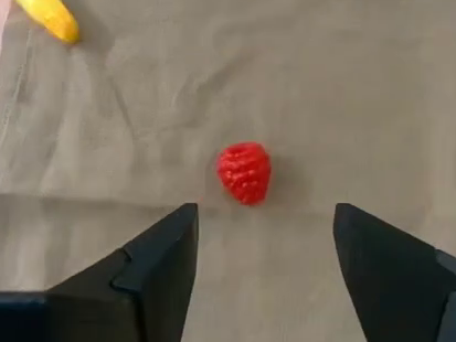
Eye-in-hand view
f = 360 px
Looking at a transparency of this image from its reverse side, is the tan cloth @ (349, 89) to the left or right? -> left
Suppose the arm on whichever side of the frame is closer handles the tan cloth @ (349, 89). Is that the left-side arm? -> no
